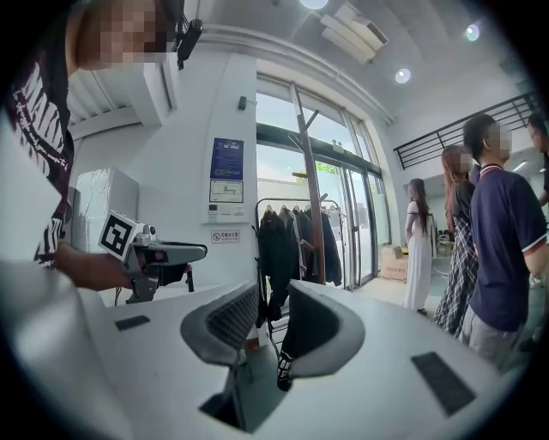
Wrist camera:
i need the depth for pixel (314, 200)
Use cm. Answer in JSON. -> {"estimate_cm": 45.0}
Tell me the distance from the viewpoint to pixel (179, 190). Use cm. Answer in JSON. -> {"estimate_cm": 97.0}
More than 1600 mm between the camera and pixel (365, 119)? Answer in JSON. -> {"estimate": true}
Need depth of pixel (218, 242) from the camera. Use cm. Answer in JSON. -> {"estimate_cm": 105.2}
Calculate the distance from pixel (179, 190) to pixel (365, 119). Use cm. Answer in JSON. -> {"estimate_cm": 515.8}
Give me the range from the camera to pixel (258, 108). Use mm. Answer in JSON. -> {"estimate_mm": 1763}
